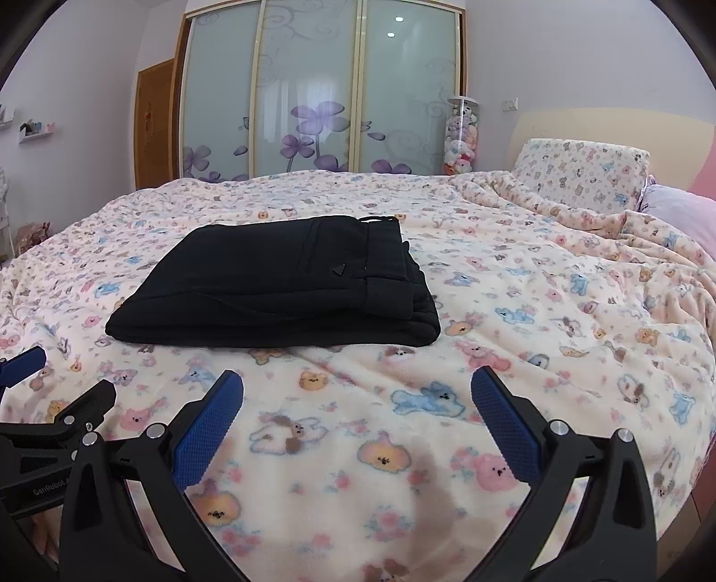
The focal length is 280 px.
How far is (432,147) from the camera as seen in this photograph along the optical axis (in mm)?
2036

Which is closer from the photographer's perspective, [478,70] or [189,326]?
[189,326]

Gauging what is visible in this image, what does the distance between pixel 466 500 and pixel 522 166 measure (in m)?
1.233

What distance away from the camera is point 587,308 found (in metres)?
0.266

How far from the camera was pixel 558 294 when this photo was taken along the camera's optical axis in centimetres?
29.2

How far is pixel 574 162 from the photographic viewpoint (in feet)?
2.139

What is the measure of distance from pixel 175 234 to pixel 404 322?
0.520 meters

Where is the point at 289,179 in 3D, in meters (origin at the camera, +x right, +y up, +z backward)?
(-0.305, 0.503, -1.148)

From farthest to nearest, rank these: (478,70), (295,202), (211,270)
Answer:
1. (478,70)
2. (295,202)
3. (211,270)

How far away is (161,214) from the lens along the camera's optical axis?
26.37 inches

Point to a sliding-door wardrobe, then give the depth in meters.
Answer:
[313,99], 1.801 meters

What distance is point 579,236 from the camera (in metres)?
0.448

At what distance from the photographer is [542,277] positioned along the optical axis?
0.328 metres

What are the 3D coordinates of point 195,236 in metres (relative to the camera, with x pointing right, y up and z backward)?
(-0.235, 0.079, -0.344)

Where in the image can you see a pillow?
(581, 169)

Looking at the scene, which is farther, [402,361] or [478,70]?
[478,70]

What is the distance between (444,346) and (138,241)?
61.1 cm

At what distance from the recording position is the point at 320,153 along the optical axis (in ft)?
6.631

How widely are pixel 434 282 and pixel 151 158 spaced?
11.560 feet
